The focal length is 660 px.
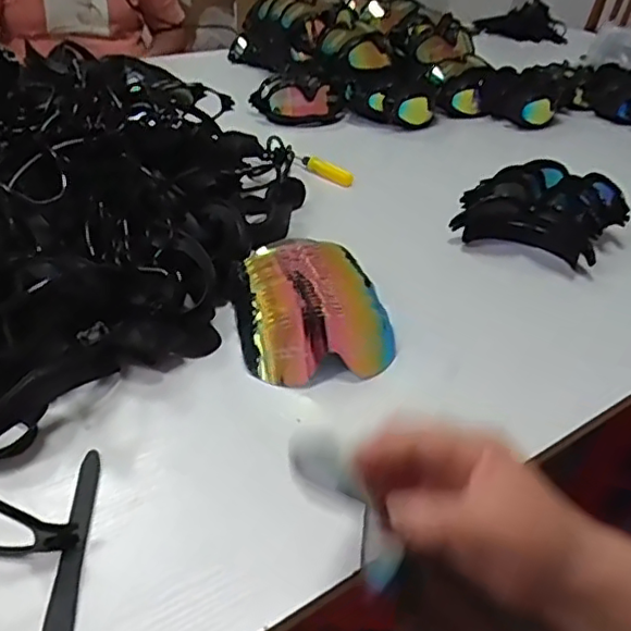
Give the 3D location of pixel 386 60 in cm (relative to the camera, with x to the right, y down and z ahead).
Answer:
(11.8, -42.2, 109.4)

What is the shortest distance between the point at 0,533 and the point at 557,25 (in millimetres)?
1761

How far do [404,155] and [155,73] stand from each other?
460 millimetres

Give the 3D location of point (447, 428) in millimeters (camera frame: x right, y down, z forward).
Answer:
(69, 59, 346)

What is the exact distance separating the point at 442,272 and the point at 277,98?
45.4cm

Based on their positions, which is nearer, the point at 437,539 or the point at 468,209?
the point at 437,539

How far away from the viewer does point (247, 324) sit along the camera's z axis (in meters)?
0.570

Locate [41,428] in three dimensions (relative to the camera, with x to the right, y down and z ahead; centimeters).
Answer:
(-19.6, 8.1, 47.3)

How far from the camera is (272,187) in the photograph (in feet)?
2.570

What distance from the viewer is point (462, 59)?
3.677 feet

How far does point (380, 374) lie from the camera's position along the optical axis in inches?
20.76

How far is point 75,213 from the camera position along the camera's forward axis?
54.7 cm

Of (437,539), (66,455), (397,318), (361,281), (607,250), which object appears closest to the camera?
(437,539)

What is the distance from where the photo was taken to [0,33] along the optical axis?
58.23 inches

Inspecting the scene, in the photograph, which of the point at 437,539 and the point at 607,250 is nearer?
the point at 437,539

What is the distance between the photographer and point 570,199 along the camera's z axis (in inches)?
28.76

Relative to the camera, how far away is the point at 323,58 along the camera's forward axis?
1109 mm

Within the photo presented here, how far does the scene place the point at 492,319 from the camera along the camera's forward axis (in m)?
0.778

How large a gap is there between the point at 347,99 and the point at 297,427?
0.718 m

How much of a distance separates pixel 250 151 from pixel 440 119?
1.312ft

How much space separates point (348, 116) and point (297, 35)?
0.729 ft

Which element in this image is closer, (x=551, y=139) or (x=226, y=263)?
(x=226, y=263)

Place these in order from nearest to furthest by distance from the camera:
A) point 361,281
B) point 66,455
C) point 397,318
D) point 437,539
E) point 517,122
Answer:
point 437,539, point 66,455, point 361,281, point 397,318, point 517,122
